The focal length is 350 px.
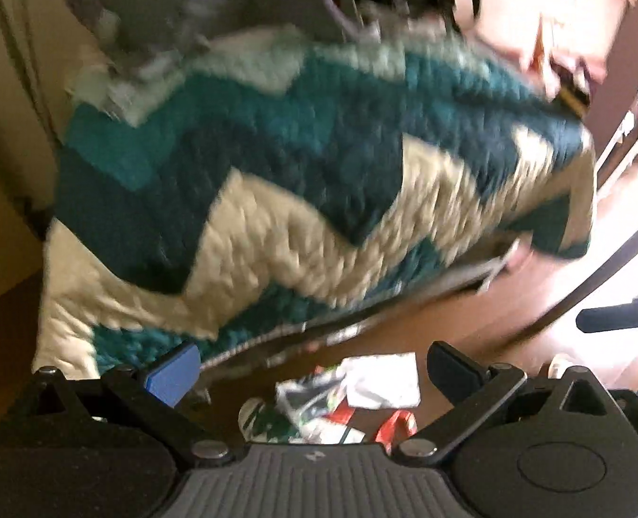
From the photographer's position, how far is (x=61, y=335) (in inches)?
7.89

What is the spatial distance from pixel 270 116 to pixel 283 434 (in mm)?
408

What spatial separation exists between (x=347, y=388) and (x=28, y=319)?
0.641 meters

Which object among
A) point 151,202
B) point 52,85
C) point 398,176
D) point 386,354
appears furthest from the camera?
point 386,354

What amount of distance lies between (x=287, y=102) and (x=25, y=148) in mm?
477

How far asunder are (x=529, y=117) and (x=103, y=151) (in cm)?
45.1

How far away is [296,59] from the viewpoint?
33.1 centimetres

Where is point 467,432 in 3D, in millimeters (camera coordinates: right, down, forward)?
(32, 37, 65)

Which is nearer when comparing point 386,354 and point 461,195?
point 461,195

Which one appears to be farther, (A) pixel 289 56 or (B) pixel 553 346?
(B) pixel 553 346

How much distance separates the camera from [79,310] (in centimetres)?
20.4

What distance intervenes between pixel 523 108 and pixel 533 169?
89 mm

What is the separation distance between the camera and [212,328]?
29.2 cm

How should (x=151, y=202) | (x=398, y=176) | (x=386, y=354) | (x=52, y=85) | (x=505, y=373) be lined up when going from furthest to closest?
(x=386, y=354), (x=52, y=85), (x=398, y=176), (x=151, y=202), (x=505, y=373)

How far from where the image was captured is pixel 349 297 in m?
0.344

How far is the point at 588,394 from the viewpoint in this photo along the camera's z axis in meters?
0.072

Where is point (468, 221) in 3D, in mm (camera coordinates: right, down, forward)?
(155, -38, 345)

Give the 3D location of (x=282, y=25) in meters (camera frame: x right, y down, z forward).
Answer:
(-0.045, -0.291, 0.371)

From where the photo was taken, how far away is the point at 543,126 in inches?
13.67

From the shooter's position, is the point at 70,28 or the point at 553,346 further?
the point at 553,346

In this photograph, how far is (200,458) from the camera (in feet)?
0.185

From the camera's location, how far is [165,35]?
271mm

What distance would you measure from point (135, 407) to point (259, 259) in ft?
0.582
